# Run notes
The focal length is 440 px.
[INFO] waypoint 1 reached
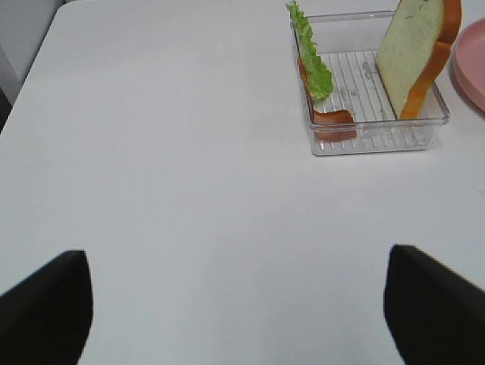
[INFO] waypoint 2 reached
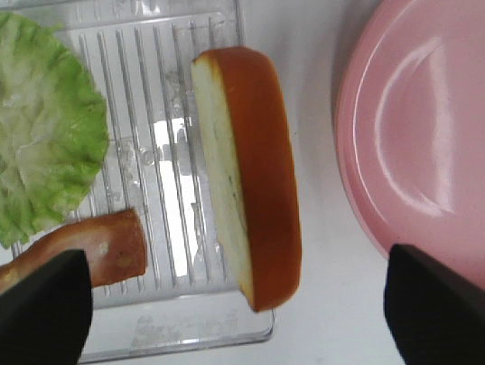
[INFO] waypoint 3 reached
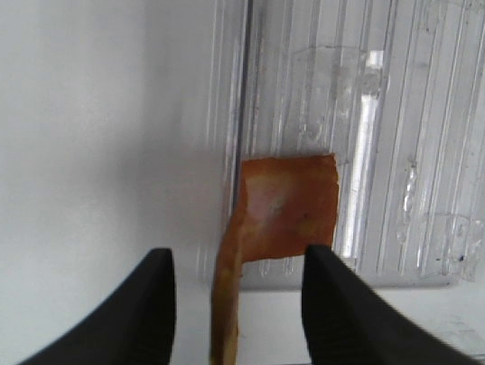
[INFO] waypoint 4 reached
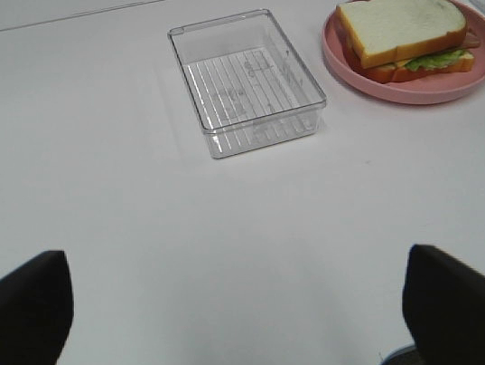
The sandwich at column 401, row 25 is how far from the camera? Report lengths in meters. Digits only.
0.514
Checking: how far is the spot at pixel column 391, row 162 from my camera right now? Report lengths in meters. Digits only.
0.463
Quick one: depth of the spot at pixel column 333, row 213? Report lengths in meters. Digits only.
0.427
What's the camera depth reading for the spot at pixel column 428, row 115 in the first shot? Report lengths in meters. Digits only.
0.470
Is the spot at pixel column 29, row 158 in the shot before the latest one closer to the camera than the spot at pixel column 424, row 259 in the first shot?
No
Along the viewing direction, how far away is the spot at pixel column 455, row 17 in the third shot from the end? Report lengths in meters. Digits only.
0.259
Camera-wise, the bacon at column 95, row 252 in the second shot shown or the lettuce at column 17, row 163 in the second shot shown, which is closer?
lettuce
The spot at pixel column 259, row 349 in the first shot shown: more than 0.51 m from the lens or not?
No
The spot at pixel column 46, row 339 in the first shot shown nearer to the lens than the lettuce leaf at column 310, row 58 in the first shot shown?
Yes
